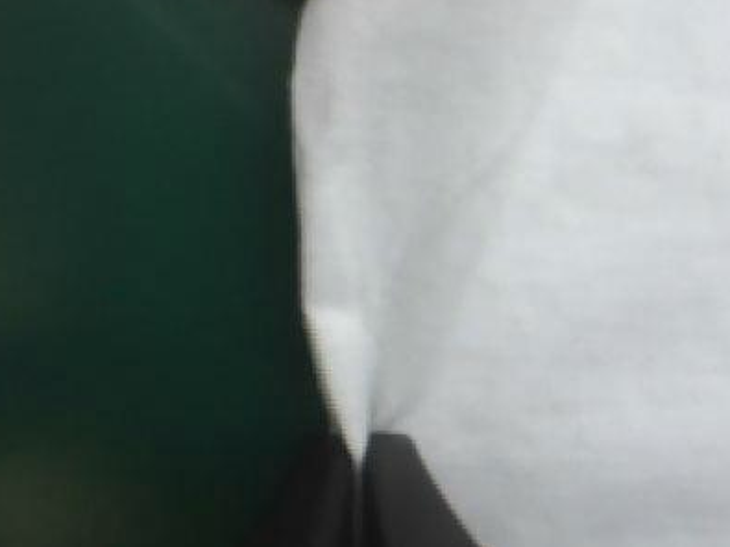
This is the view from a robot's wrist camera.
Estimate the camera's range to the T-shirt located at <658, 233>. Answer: 122 mm.
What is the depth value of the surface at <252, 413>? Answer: 122 mm.
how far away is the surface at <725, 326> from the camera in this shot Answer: 123 mm.
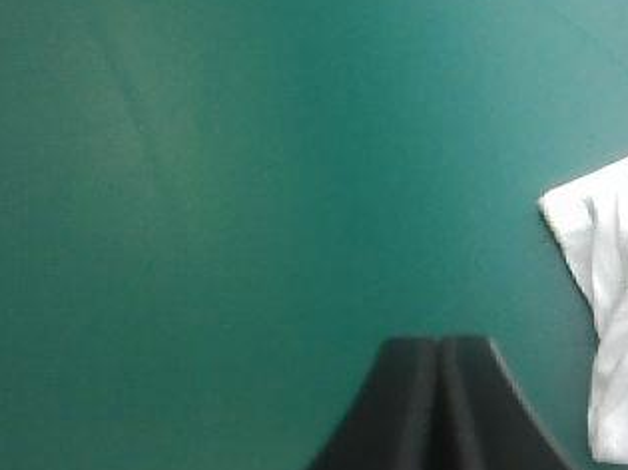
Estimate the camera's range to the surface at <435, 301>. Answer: 421 mm.
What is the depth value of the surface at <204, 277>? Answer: 454 mm.
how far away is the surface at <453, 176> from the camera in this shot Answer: 433 mm.
